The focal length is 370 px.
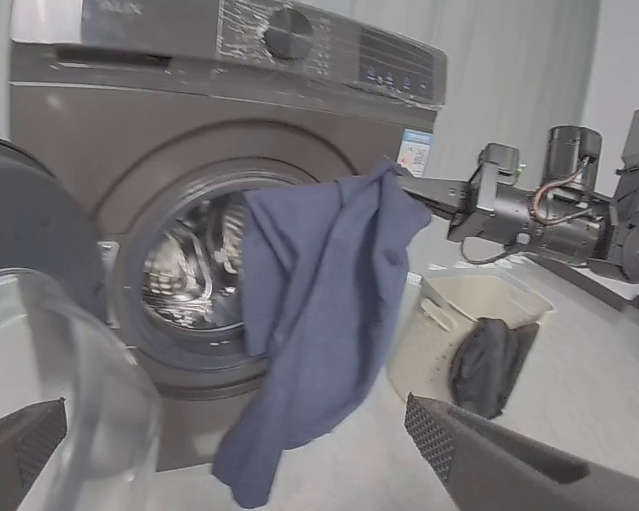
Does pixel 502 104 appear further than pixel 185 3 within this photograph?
Yes

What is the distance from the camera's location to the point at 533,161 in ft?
6.350

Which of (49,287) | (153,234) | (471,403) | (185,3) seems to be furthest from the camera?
(471,403)

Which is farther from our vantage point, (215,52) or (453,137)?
(453,137)

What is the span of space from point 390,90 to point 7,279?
48.1cm

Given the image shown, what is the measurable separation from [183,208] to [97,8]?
23.9 cm

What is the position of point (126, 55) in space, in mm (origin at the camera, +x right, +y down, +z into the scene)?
(-184, -200, 292)

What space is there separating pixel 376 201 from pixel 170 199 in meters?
0.232

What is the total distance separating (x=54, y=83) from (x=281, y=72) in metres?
0.247

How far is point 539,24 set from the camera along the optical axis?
1.470m

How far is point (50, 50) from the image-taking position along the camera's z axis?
0.247 m

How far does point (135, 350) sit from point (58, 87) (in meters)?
0.370

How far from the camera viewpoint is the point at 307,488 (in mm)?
703

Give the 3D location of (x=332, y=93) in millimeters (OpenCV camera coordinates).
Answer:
(22, -199, 432)

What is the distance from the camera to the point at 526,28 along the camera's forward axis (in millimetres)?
1434

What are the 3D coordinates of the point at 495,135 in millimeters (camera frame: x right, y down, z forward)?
(845, -537, 1635)

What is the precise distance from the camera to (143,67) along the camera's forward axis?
306 millimetres

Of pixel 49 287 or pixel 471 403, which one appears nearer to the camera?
pixel 49 287

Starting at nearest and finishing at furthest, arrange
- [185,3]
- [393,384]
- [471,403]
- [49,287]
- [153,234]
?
[49,287], [185,3], [153,234], [471,403], [393,384]

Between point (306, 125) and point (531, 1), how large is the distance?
1709mm

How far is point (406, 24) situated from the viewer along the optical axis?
1095 millimetres

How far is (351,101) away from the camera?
1.485 ft

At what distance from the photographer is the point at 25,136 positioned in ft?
0.890
